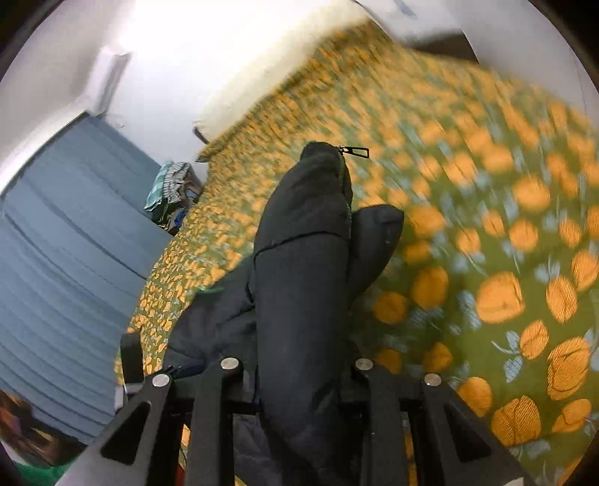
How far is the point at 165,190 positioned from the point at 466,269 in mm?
2486

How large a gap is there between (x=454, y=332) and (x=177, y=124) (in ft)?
8.052

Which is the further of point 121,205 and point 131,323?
point 121,205

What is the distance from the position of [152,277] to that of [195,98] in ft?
5.075

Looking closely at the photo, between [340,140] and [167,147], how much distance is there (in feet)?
7.463

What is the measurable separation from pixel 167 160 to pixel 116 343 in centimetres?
196.8

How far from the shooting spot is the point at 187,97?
58.95 inches

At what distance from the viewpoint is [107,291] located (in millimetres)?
1505

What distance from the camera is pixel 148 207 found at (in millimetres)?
2006

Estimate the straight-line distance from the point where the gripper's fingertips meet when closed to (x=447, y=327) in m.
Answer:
0.138

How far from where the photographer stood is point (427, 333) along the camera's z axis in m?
0.175

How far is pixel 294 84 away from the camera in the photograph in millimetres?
1121

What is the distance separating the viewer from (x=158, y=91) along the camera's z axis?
1442 mm

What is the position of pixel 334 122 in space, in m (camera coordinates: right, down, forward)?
(0.126, -0.439, 0.642)

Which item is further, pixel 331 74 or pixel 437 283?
pixel 331 74

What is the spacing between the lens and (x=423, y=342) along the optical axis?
0.172 metres

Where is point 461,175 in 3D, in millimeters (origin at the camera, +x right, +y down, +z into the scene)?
(210, -105, 224)

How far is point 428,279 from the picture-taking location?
203mm

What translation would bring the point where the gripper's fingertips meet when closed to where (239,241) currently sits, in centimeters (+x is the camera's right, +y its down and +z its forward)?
(-14.4, -8.0, 44.4)

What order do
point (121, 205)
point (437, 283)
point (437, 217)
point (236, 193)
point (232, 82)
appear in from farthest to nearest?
point (121, 205) > point (232, 82) > point (236, 193) > point (437, 217) > point (437, 283)

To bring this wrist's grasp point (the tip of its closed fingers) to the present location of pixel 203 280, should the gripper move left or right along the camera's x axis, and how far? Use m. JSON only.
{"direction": "left", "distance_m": 0.253}

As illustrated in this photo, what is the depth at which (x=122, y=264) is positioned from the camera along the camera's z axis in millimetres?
1675

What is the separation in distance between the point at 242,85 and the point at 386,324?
177.1cm

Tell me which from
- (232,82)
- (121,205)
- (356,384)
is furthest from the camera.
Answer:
(121,205)

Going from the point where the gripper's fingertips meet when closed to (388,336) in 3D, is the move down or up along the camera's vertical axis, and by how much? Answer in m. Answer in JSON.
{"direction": "down", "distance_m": 0.038}

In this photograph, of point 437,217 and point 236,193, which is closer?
point 437,217

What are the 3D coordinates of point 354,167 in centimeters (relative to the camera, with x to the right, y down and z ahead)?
(11.1, -17.1, 40.1)
